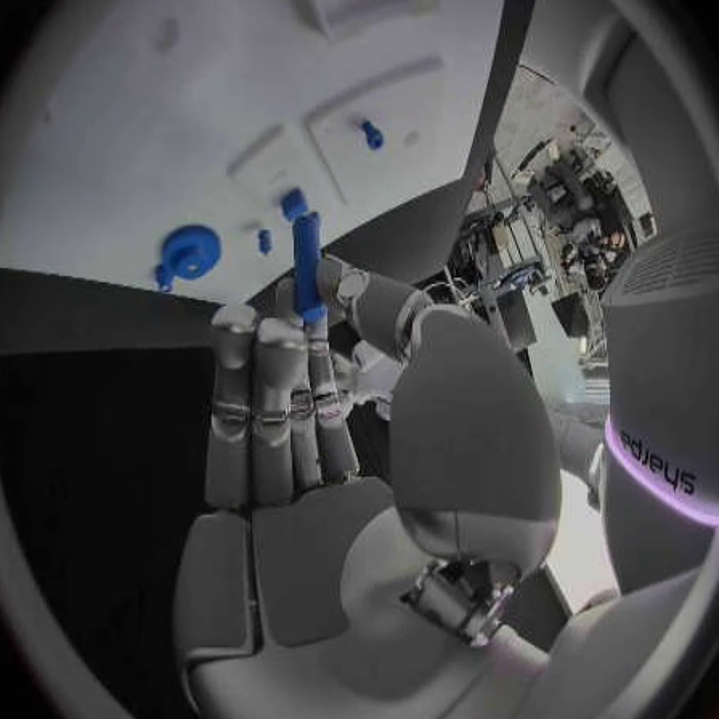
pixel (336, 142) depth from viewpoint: 14.0 centimeters
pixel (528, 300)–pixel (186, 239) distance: 342.5 centimeters
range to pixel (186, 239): 14.6 centimeters
